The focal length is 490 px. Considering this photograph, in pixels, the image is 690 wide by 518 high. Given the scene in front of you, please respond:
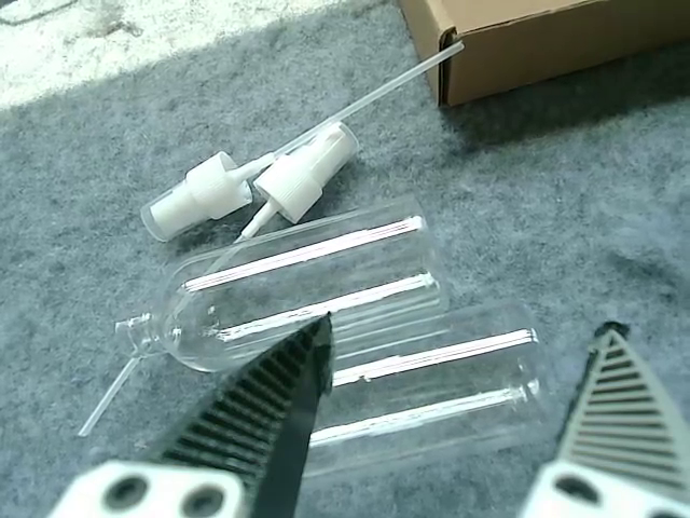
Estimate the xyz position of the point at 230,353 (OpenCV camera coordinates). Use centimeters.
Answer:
(-4.3, 3.6, 18.5)

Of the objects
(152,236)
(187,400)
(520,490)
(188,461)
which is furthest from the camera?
(152,236)

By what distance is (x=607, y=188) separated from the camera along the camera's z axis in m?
0.182

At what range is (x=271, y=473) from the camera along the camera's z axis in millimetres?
86

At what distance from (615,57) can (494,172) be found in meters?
0.068

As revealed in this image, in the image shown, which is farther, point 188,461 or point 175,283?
point 175,283

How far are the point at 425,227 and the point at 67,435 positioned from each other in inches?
6.21

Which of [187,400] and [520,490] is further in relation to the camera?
[187,400]

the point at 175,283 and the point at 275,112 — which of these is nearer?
the point at 175,283

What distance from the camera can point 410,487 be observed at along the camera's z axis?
160mm

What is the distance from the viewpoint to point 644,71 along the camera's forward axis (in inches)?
7.67

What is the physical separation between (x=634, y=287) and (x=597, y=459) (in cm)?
11.1

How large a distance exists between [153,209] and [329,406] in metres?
0.102

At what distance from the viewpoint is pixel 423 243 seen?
187 millimetres

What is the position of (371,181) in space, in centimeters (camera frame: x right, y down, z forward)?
(1.1, -3.1, 19.9)

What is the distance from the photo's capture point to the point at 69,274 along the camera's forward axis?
0.208m

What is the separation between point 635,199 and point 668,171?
1.7 cm

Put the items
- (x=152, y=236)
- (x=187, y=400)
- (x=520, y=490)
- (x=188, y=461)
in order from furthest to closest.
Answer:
(x=152, y=236) → (x=187, y=400) → (x=520, y=490) → (x=188, y=461)

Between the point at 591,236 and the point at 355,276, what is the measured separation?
8.7cm

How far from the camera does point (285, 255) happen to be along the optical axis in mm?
191

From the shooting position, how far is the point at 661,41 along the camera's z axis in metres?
0.192

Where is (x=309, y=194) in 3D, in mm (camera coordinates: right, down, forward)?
(-13, -24, 185)

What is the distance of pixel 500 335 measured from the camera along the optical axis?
0.561ft
